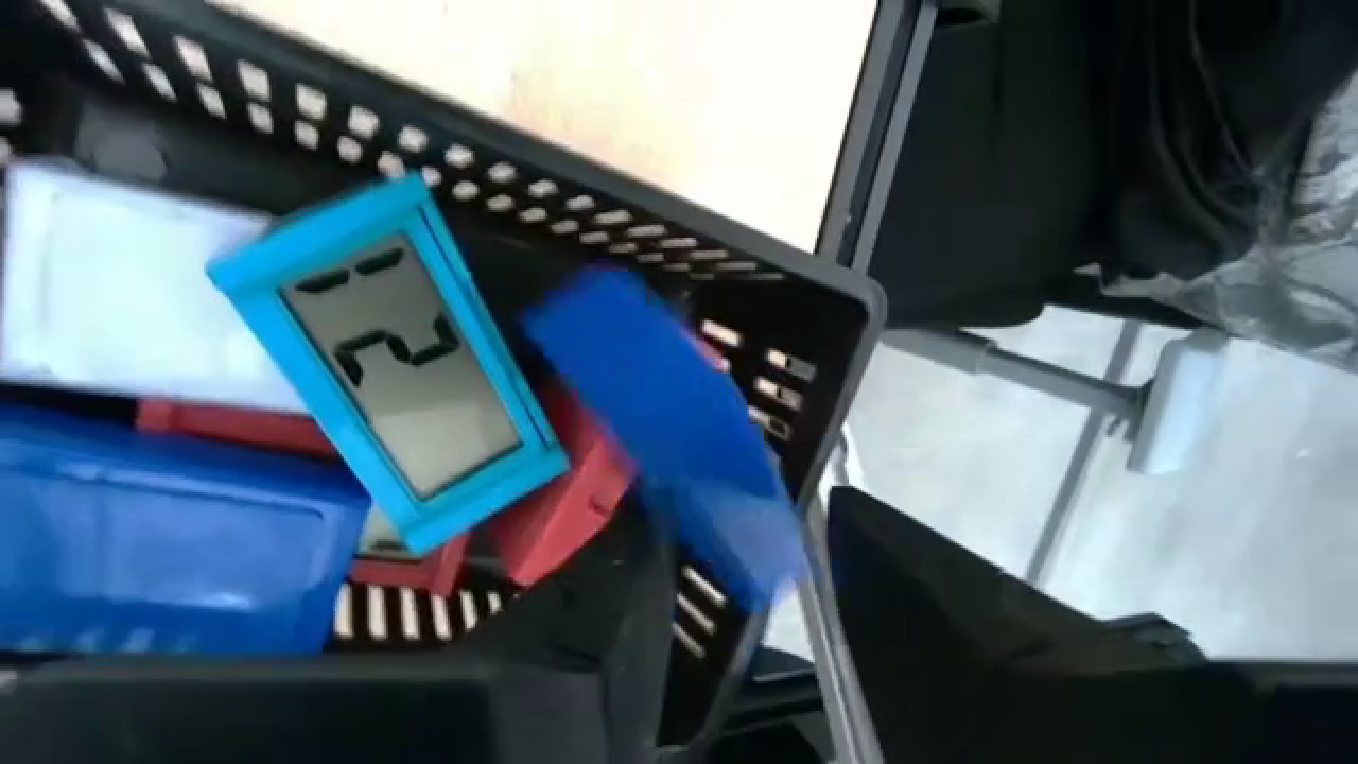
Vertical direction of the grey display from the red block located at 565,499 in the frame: up
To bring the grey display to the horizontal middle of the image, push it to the right.
